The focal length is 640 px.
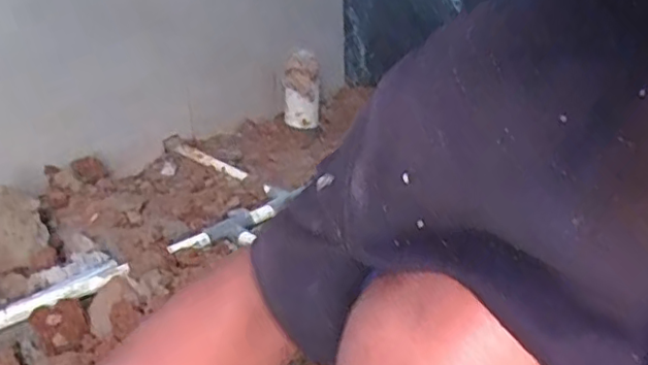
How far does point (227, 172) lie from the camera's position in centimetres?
140.2

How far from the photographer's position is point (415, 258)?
251mm

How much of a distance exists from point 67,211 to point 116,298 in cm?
29.7

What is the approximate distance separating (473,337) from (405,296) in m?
0.03

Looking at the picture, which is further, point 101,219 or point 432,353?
point 101,219

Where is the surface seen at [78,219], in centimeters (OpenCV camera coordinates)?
(-45.5, 6.8, 119.0)

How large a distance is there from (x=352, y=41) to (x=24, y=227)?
3.804 ft

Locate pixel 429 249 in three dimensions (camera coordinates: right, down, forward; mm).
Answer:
(41, 26, 250)

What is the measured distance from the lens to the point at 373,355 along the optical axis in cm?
25.1

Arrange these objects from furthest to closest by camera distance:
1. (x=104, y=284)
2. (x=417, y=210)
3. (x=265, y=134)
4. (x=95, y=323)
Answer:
(x=265, y=134) → (x=104, y=284) → (x=95, y=323) → (x=417, y=210)

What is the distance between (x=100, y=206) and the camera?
1.24 m

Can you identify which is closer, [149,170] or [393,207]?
[393,207]

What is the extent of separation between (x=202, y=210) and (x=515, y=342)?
1.11m

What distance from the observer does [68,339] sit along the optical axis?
92.6cm

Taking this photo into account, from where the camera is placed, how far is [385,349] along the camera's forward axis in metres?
0.25

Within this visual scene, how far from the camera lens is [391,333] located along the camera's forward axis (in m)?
0.25

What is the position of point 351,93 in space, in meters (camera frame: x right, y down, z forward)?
(0.084, -0.275, 1.978)

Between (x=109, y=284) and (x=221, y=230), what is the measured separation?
0.820 feet

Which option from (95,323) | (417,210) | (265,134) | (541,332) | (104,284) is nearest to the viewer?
(541,332)

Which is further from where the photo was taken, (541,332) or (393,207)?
(393,207)

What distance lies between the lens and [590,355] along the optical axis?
0.686 ft

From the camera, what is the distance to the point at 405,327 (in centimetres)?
24.3
